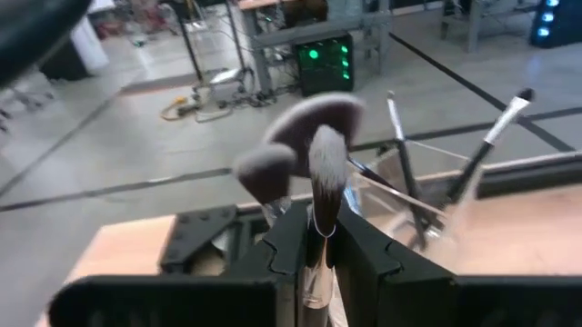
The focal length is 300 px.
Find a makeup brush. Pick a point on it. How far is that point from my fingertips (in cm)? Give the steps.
Where the fingertips would meet: pixel (320, 217), depth ≈ 11.0 cm
Makeup brush: pixel (264, 166), depth ≈ 13.9 cm
Ahead = object depth - fingertip depth = 13.9 - 11.0 = 2.9 cm
Right of the fingertips ≈ -2.4 cm
Down from the fingertips ≈ -1.9 cm
Straight-line distance = √(ahead² + right² + down²) = √(2.9² + (-2.4)² + (-1.9)²) = 4.2 cm
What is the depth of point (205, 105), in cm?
298.8
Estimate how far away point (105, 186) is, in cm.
207.4
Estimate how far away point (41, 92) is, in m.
4.187
